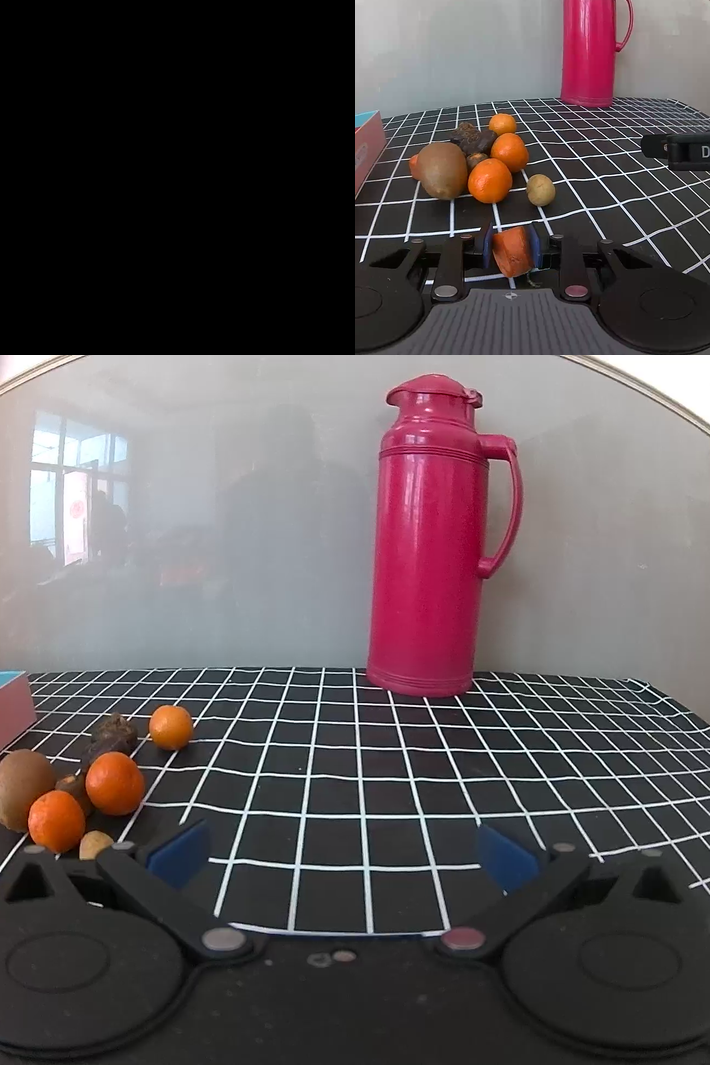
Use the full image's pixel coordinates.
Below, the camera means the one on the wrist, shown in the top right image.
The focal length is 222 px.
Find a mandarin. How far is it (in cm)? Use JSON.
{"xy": [490, 180], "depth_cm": 19.0}
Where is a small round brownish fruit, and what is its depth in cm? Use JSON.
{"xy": [540, 190], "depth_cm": 18.9}
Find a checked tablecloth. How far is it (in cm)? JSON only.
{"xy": [615, 206], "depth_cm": 19.7}
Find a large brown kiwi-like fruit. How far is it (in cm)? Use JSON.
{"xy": [444, 170], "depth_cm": 18.9}
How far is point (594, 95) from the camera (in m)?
0.47
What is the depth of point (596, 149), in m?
0.30
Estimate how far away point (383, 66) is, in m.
0.43
